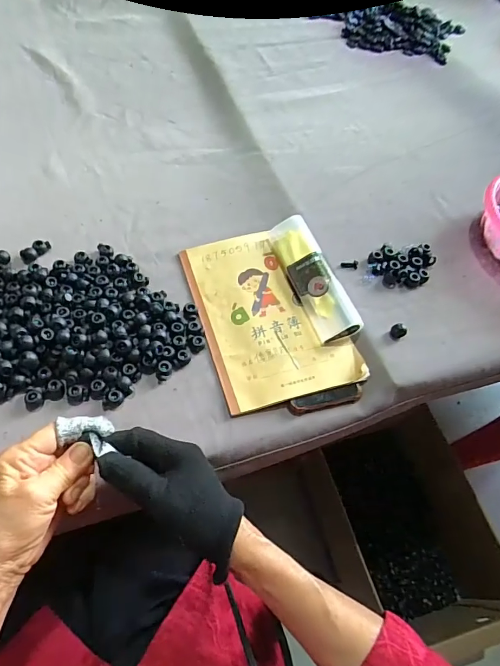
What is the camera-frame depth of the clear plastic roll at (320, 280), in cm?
46.1
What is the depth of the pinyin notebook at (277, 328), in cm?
44.7
